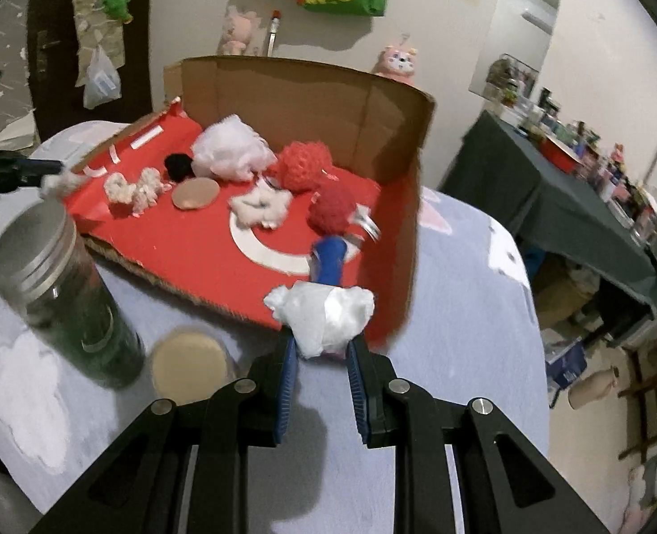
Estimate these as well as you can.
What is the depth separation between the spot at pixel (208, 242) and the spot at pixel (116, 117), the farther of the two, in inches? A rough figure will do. The gap is 31 in.
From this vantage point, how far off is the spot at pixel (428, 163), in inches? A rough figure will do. I'd estimate 49 in.
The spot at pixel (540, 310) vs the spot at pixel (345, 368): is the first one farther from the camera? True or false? true
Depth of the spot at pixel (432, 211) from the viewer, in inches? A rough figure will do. Around 13 in.
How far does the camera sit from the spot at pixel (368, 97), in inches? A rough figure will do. I'd say 11 in.
